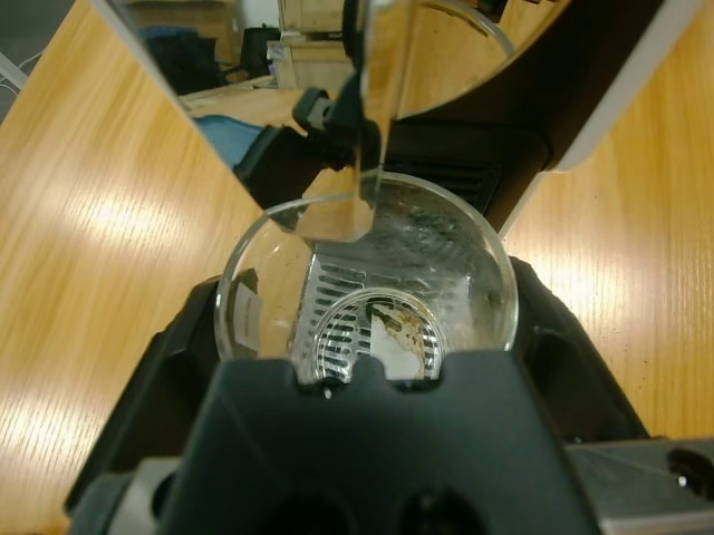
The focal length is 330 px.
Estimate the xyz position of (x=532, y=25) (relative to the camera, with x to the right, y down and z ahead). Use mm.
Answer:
(25, -39, 49)

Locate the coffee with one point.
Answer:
(407, 336)

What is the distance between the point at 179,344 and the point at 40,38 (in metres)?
2.49

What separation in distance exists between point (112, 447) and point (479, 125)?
97 mm

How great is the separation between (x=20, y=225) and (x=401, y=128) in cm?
31.7

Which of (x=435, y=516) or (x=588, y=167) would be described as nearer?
(x=435, y=516)

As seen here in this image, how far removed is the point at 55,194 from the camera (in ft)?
0.81

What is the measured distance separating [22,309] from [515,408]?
1.018 ft

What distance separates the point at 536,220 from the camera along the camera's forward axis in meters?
0.20

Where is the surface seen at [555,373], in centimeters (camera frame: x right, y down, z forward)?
(4.8, 2.1, 8.3)

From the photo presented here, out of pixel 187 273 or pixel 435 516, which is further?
pixel 187 273

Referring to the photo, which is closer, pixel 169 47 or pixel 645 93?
pixel 169 47

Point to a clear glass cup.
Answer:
(368, 280)

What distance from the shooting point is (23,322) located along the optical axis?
219mm

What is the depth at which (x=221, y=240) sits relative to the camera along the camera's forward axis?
218 millimetres

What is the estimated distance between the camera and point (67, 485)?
18.6 cm

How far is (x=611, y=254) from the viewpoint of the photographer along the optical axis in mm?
186

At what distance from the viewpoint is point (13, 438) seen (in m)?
0.20

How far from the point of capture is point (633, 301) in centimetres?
17.8
